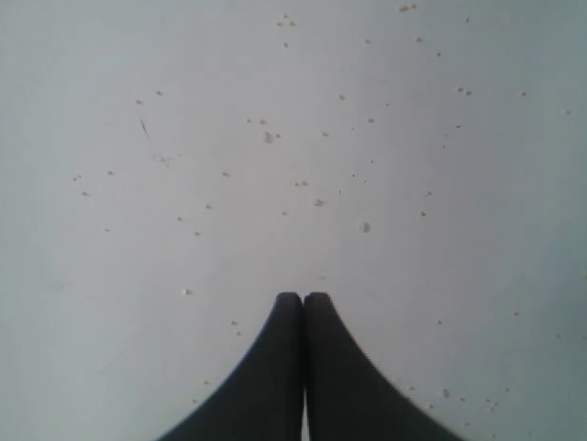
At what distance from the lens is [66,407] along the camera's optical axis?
21.9 cm

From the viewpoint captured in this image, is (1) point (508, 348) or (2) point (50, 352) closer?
(2) point (50, 352)

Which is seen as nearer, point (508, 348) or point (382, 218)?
point (382, 218)

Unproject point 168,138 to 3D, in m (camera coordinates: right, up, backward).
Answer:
(-0.053, 0.035, -0.198)

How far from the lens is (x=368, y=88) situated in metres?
0.20

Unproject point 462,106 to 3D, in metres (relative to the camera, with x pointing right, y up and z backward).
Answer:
(0.076, 0.051, -0.208)

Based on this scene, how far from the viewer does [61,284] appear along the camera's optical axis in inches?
8.15

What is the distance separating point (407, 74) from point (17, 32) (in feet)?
0.52

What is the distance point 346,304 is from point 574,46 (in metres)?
0.15

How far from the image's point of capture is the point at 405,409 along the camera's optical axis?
2.75 inches

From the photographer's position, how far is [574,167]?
0.22 metres

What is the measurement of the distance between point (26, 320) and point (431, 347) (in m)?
0.19

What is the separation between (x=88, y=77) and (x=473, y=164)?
0.17 metres

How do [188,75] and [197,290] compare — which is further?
[197,290]

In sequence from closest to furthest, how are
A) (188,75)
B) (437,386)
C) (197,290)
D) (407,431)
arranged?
(407,431) → (188,75) → (197,290) → (437,386)

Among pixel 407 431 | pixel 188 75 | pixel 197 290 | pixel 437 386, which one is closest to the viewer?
pixel 407 431

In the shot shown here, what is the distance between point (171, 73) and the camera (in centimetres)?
19.3

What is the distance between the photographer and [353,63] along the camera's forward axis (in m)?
0.20

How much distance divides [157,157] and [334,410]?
0.508 feet

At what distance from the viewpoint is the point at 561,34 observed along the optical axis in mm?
205

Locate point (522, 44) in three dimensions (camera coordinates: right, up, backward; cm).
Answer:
(10.1, 7.7, -20.4)

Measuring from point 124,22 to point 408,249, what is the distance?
15.7 cm

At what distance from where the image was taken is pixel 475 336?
234 millimetres
